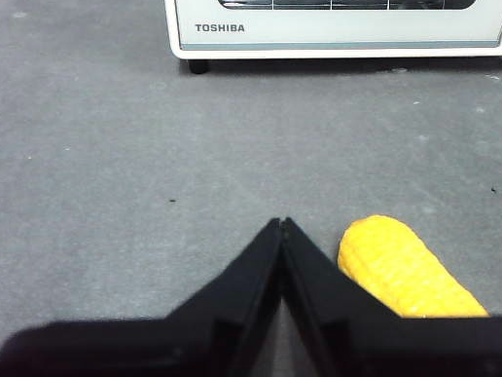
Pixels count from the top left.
Input: Tell me how much farther the gripper must advance to line up with the yellow ribbed vegetable at [401, 268]. Answer in centimeters. Reply in plain English.
Output: The forward distance from the fingertips along the tool axis to the yellow ribbed vegetable at [401, 268] is 6 centimeters.
Input: I'm the arm. In my wrist camera, how far is the yellow ribbed vegetable at [401, 268] above or below where I'm pointing in centimeters? Reply in plain English.
Output: In the eye-in-hand camera, the up/down gap between the gripper's aim and the yellow ribbed vegetable at [401, 268] is 5 centimeters down.
Input: What left-right shift would put the TCP in line with the yellow ribbed vegetable at [401, 268] in centimeters? Reply in plain English.
Output: The left-right offset of the yellow ribbed vegetable at [401, 268] with respect to the end effector is 5 centimeters to the right.
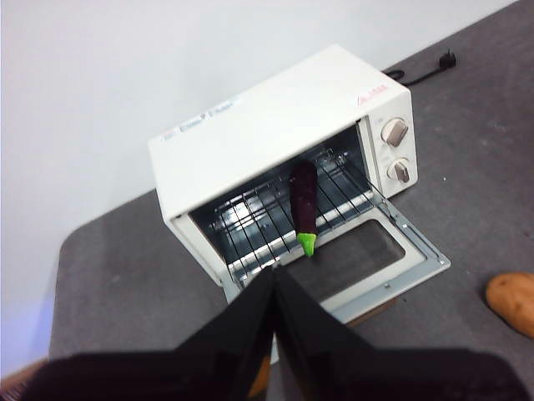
Input: Tell me how much farther the gripper must advance to line up with the eggplant at [304, 194]. Answer in centimeters. Reply in plain English.
Output: The forward distance from the fingertips along the tool axis to the eggplant at [304, 194] is 41 centimeters.
Input: What left-right shift would put the TCP in line with the eggplant at [304, 194] in centimeters? Reply in plain English.
Output: The left-right offset of the eggplant at [304, 194] with respect to the end effector is 4 centimeters to the right.
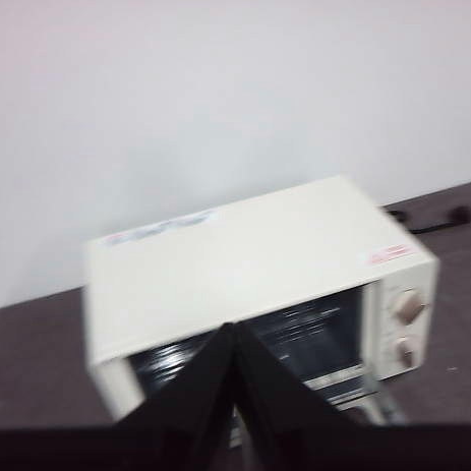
Input: Tell me how much farther the gripper must advance to line up with the oven at [256, 259]. Answer in centimeters. Reply in plain English.
Output: The forward distance from the fingertips along the tool axis to the oven at [256, 259] is 37 centimeters.
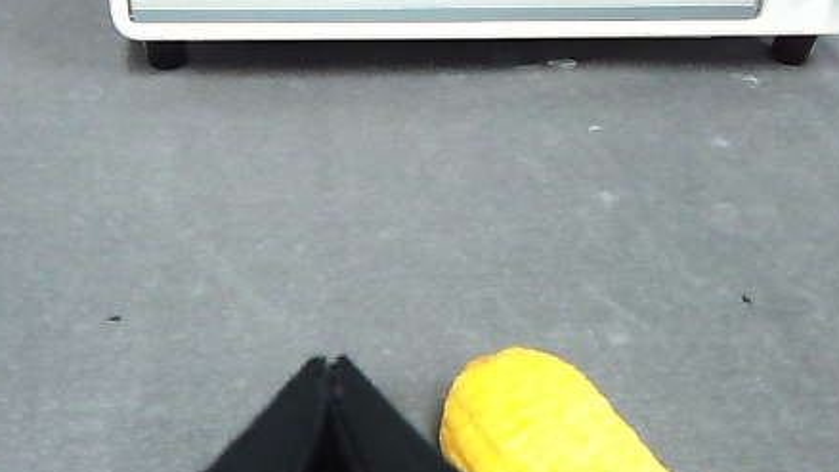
Input: Tell me how much farther the gripper must advance to line up with the yellow ribbed vegetable at [574, 453]. Answer in centimeters. Reply in plain English.
Output: The forward distance from the fingertips along the tool axis to the yellow ribbed vegetable at [574, 453] is 6 centimeters.
